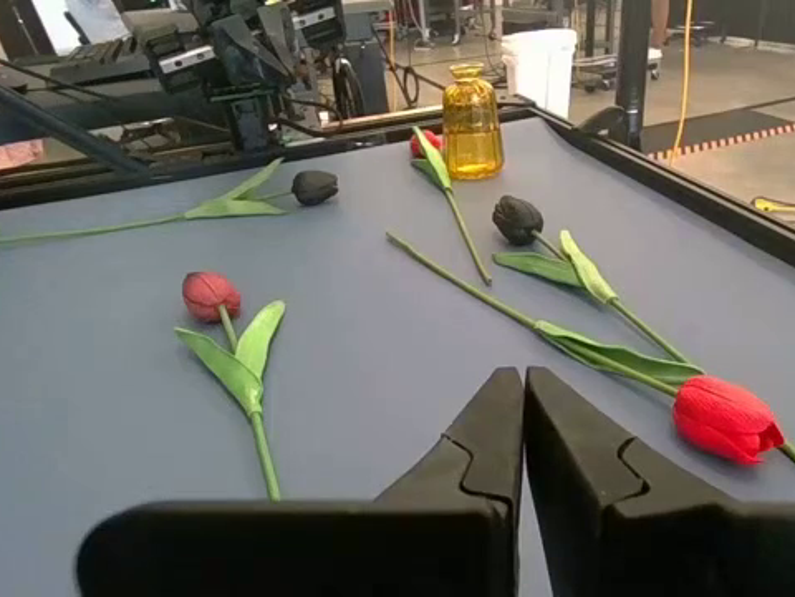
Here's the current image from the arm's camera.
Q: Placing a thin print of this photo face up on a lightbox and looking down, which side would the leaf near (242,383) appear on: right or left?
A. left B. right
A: A. left
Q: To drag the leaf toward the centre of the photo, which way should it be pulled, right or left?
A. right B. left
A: A. right
